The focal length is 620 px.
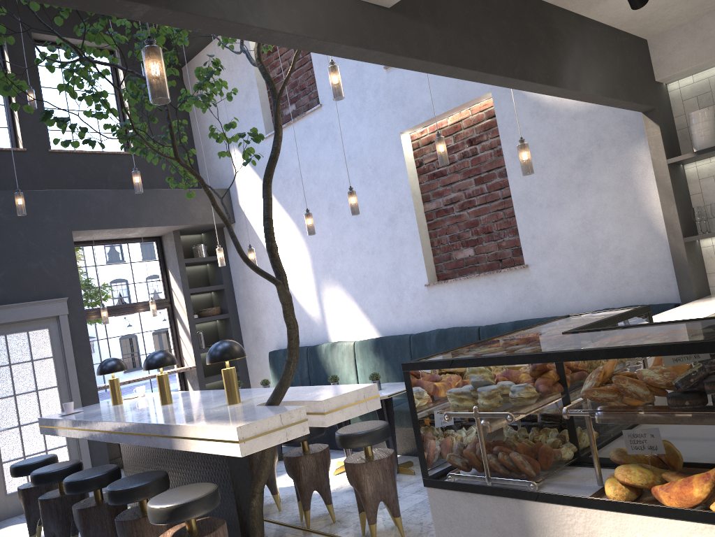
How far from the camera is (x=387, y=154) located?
21.6 feet

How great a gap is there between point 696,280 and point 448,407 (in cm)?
299

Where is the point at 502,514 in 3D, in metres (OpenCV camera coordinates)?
(0.47, 0.77, 2.00)

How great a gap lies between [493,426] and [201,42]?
8.23 metres

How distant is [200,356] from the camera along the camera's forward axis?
28.1 feet

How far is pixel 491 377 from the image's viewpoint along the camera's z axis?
77.7 inches

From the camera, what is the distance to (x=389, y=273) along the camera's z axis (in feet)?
22.1

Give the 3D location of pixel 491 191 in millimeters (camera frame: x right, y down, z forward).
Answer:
(1263, -778, 5850)

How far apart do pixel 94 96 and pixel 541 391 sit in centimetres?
311

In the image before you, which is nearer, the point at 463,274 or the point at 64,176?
the point at 463,274

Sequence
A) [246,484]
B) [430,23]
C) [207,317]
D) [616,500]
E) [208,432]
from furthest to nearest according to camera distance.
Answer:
[207,317] > [246,484] > [208,432] > [430,23] > [616,500]

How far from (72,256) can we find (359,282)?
11.2 ft

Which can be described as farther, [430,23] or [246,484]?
[246,484]

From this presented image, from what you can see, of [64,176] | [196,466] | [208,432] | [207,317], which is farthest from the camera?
[207,317]

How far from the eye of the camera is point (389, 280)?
673 cm

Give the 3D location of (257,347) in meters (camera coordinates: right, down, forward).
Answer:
(-1.42, 1.04, 8.79)

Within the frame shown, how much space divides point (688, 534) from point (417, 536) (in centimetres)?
266

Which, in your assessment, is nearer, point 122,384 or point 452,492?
point 452,492

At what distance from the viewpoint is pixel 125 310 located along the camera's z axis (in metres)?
8.36

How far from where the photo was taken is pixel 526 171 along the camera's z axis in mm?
4290

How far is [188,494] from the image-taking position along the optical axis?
3.18m

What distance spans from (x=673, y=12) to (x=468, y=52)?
197cm

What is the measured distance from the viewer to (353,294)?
7.19m
